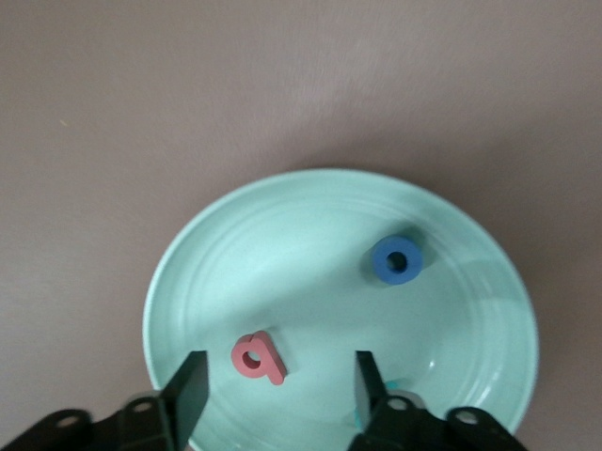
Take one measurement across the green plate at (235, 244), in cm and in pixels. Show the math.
Real span ~ 18.7 cm
Opposite edges: (144, 310), (532, 310)
Apparent span = 532 - 144 = 388 px
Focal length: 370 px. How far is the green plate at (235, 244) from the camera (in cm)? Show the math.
Depth = focal length * real span / apparent span = 370 * 18.7 / 388 = 17.8 cm
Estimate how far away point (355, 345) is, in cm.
20.3
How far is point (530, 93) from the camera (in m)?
0.17
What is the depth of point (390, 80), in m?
0.17
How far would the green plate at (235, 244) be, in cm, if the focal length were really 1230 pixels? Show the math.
Depth = focal length * real span / apparent span = 1230 * 18.7 / 388 = 59.3 cm
